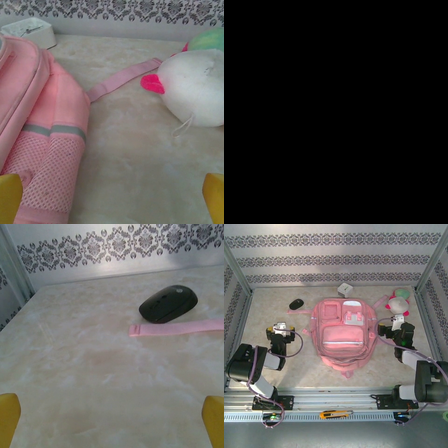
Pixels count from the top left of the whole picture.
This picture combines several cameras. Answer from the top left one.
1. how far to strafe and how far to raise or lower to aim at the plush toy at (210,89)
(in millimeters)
right: 113 mm and up: 6 mm
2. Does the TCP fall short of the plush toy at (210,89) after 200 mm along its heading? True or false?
false
